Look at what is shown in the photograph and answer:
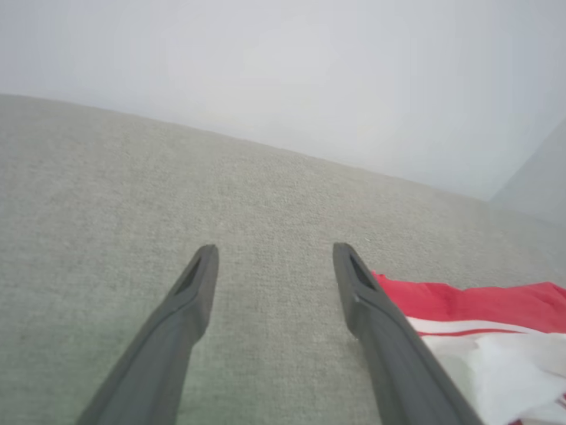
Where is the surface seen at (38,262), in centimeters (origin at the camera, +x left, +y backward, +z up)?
(15.3, -17.6, -3.1)

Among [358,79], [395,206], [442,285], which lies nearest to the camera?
[442,285]

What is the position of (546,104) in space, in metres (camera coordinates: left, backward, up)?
(-0.559, -0.587, 0.228)

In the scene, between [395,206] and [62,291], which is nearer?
[62,291]

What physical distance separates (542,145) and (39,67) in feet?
3.35

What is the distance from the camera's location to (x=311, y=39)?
18.36 inches

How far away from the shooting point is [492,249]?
0.34m

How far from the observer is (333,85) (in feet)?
1.70

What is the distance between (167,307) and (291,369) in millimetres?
122

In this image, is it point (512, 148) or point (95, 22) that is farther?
point (512, 148)

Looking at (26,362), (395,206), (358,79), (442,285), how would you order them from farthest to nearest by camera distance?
1. (358,79)
2. (395,206)
3. (442,285)
4. (26,362)

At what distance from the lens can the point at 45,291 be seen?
16.5cm

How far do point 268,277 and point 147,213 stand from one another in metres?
0.11

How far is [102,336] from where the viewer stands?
0.514 feet

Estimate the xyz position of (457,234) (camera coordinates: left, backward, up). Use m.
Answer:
(-0.206, -0.340, -0.025)

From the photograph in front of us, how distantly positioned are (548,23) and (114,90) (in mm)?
772

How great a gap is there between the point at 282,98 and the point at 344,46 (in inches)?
5.36

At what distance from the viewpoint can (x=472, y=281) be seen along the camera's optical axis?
27.9 cm

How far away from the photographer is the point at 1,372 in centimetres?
13.3

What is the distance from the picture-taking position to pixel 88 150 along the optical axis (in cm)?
27.3

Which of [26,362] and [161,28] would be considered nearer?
[26,362]

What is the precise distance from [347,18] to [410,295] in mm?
443

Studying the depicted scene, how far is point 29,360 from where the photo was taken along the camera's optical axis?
14.0 centimetres
